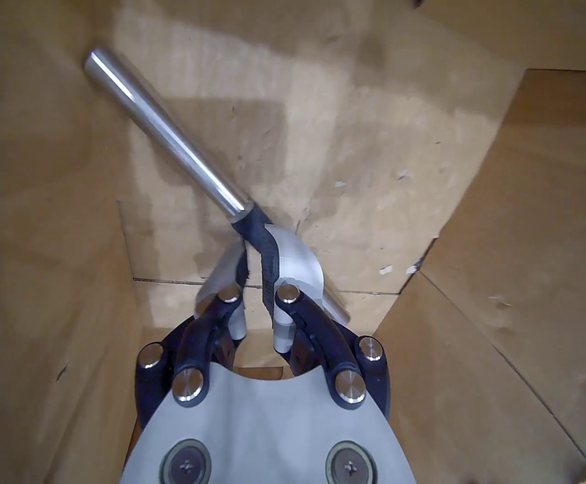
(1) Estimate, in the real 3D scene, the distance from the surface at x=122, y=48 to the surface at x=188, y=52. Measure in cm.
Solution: I get 2.9 centimeters.
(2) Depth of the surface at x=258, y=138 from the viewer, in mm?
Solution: I'd estimate 115 millimeters.
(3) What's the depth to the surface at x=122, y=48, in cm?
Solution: Somewhere near 9.1 centimeters.
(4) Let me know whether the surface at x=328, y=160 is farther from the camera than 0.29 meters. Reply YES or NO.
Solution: NO
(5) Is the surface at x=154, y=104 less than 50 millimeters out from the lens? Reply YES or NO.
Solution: NO
